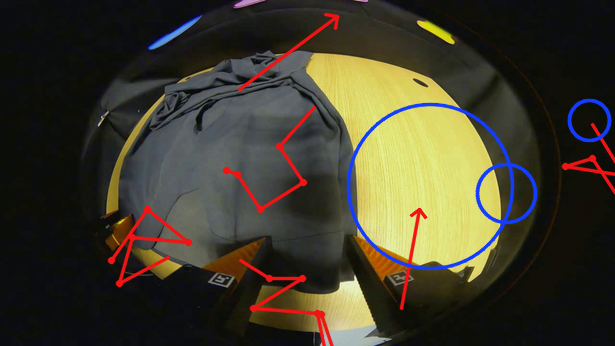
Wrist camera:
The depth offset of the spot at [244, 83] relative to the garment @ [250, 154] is seven centimetres.
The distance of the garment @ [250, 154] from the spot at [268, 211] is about eight centimetres.
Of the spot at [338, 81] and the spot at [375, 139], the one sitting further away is the spot at [338, 81].
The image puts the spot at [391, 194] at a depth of sixteen centimetres.
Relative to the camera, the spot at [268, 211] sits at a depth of fourteen centimetres.
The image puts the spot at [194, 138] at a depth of nineteen centimetres.
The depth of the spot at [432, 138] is twenty centimetres.
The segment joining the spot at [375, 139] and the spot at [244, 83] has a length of twenty-seven centimetres.
